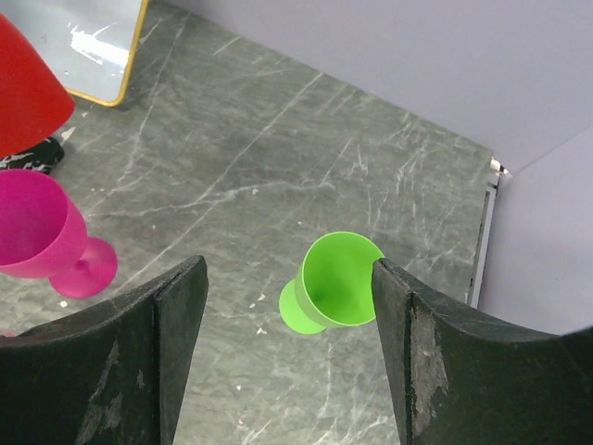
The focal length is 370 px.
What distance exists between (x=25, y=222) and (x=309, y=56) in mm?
463

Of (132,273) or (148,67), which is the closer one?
(132,273)

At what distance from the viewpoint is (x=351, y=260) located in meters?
0.366

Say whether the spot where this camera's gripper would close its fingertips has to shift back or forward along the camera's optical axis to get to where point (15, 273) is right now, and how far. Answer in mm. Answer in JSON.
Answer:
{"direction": "forward", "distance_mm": 136}

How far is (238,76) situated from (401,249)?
0.367 meters

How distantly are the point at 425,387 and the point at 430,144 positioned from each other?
572 millimetres

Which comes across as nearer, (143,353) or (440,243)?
(143,353)

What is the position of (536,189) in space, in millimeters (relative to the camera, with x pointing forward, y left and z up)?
(546, -353, 46)

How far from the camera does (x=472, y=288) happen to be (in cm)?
53.4

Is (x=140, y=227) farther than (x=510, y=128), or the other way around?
(x=510, y=128)

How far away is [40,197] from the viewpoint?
0.323 metres

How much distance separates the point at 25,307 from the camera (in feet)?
1.325

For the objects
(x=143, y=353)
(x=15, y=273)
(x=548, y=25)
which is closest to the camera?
(x=143, y=353)

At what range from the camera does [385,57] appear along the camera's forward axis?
21.53 inches

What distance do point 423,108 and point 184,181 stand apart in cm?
40.1

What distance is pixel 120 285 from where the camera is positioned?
0.433m

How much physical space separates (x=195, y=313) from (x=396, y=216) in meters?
0.451

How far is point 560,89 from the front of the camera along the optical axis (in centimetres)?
47.9

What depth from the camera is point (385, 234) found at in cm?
52.9

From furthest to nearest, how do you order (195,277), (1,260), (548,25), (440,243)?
(440,243) → (548,25) → (1,260) → (195,277)

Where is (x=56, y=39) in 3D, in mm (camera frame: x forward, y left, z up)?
(468, 321, 234)

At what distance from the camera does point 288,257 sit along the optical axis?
1.597ft

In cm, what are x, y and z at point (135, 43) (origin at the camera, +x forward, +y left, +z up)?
(47.1, 21.9, 23.1)

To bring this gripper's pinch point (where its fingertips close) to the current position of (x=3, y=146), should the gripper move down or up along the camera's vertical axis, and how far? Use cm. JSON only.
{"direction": "up", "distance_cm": 6.4}

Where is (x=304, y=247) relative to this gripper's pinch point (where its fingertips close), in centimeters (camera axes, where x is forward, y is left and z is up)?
(34.6, -0.4, -2.1)

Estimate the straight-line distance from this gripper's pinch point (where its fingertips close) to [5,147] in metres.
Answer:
0.214

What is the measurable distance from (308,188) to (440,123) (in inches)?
10.71
